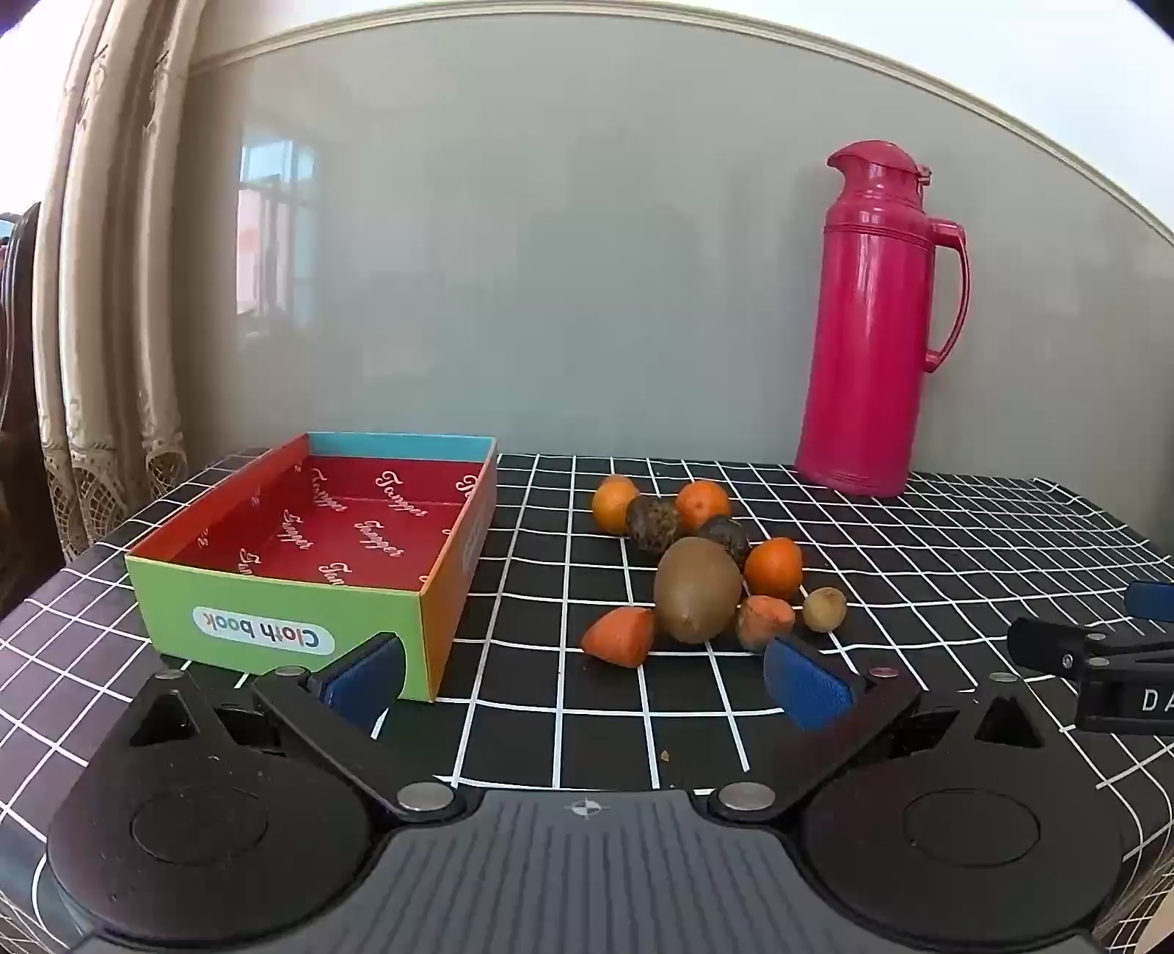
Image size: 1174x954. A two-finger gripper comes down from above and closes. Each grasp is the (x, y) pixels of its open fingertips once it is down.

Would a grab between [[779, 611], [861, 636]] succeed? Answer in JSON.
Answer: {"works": true}

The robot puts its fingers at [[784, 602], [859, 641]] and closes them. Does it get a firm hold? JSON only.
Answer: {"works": false, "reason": "blocked"}

